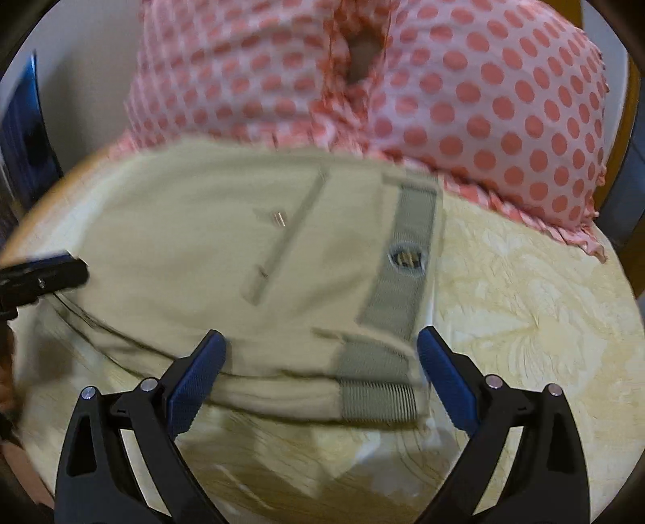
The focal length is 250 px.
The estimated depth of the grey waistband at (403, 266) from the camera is 0.14 m.
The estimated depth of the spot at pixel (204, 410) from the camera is 0.10 m.
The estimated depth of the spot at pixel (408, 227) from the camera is 0.16 m.
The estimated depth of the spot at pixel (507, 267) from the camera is 0.18 m.
